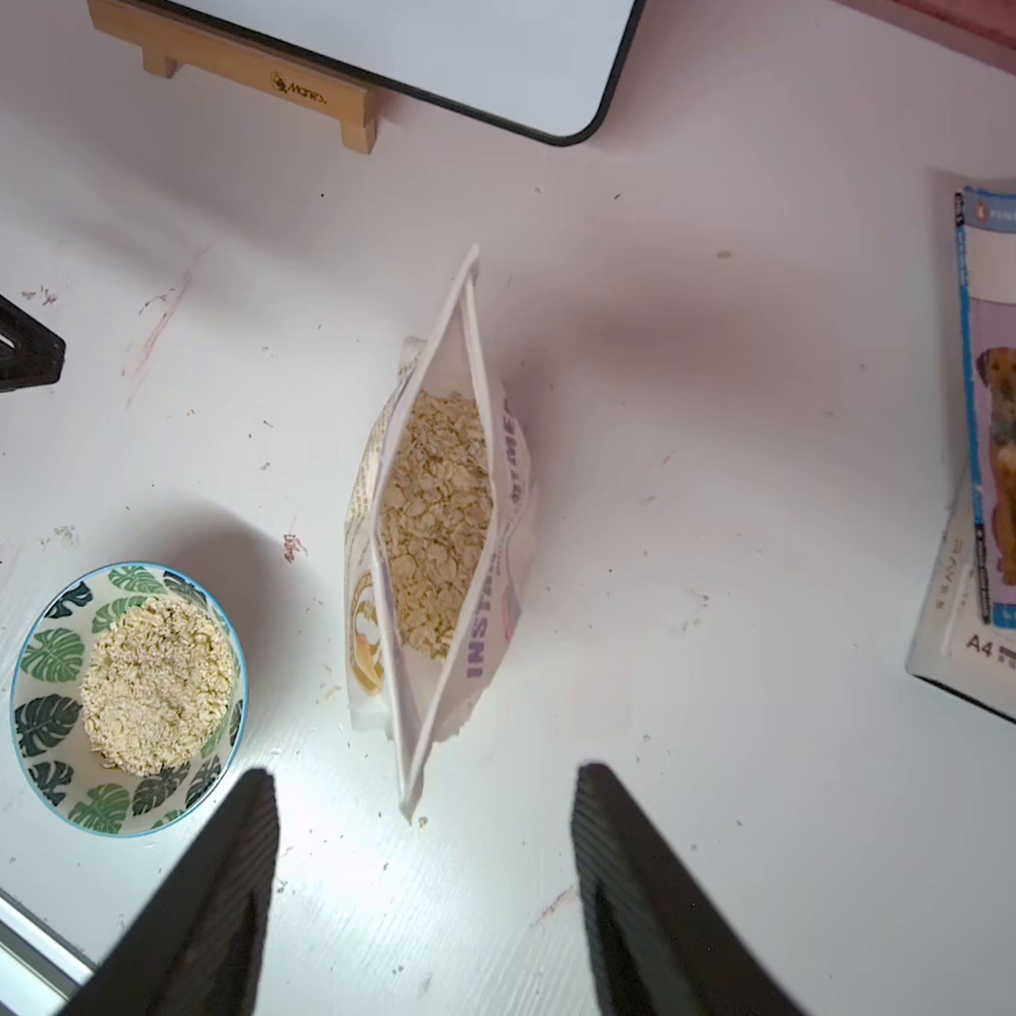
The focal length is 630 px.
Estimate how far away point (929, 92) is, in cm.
39.8
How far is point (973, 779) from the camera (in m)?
0.330
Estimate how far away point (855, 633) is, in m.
0.346
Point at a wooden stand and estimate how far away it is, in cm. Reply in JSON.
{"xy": [177, 42], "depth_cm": 38.3}
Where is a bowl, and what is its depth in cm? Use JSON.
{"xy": [121, 804], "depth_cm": 31.5}
